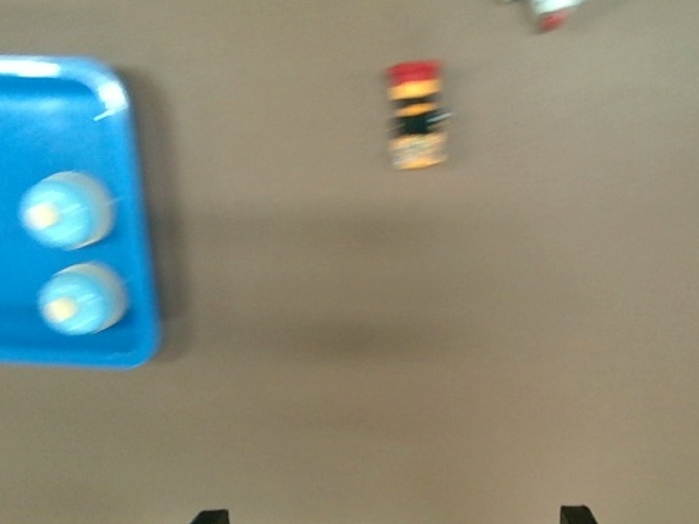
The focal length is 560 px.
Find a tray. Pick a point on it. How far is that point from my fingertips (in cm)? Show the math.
Where the fingertips would meet: pixel (395, 517), depth ≈ 16.4 cm
Tray: pixel (45, 116), depth ≈ 47.8 cm
Ahead = object depth - fingertip depth = 47.8 - 16.4 = 31.4 cm
Right of the fingertips ≈ -32.4 cm
Down from the fingertips ≈ -23.1 cm
Distance = sqrt(ahead^2 + right^2 + down^2) = sqrt(31.4^2 + (-32.4)^2 + (-23.1)^2) = 50.7 cm
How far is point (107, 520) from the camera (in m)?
0.613
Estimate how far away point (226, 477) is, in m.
0.578
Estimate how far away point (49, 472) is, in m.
0.600
